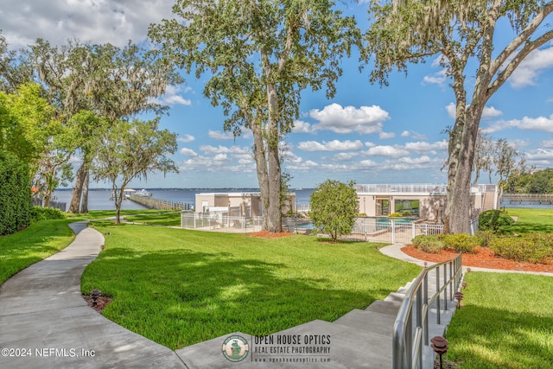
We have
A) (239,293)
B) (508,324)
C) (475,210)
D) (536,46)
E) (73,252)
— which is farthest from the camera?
(475,210)

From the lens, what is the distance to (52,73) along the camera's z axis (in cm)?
2867

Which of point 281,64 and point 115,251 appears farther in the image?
point 281,64

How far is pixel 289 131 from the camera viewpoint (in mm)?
19219

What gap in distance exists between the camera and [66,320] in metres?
4.06

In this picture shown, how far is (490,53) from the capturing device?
41.8ft

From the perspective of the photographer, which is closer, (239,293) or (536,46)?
(239,293)

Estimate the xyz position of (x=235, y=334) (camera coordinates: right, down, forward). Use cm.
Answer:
(-45, 166, 357)

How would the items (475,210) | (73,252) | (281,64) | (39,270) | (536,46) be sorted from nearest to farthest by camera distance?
1. (39,270)
2. (73,252)
3. (536,46)
4. (281,64)
5. (475,210)

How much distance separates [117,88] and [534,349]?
107 feet

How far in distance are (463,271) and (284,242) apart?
7.19 m

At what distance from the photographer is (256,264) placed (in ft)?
28.2

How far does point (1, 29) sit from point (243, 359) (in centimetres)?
3236

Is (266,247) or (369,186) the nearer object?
(266,247)

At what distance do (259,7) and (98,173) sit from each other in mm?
14022

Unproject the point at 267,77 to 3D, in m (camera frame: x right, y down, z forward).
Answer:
(-0.47, -5.52, 16.61)

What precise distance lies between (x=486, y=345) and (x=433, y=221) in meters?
24.8

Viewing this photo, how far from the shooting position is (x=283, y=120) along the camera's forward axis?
62.5 ft

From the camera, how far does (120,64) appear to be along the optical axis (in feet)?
94.8

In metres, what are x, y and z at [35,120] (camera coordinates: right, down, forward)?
(-14.82, -3.94, 19.86)

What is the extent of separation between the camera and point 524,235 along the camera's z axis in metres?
11.1

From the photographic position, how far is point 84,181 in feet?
107

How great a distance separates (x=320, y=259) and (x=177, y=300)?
5689mm
